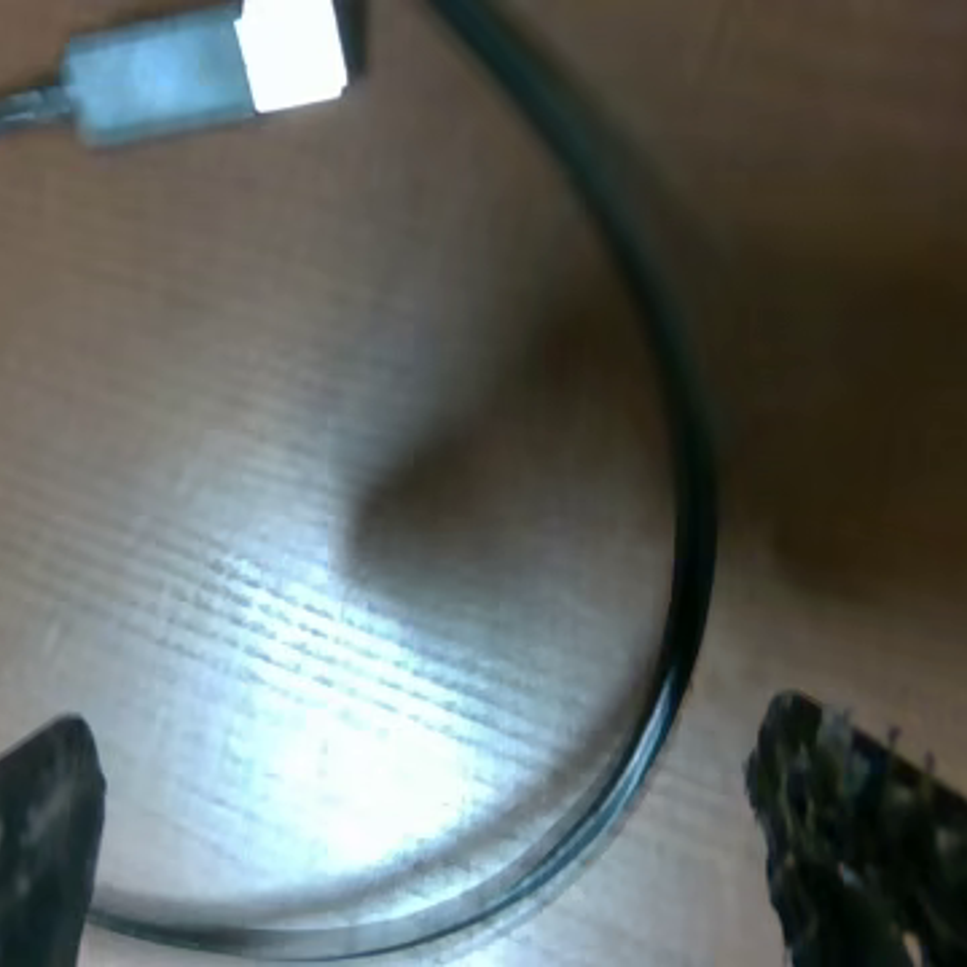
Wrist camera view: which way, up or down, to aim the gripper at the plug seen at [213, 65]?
up
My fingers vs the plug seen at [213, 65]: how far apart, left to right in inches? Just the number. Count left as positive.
1.1
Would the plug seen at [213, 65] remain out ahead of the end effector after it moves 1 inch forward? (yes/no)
yes
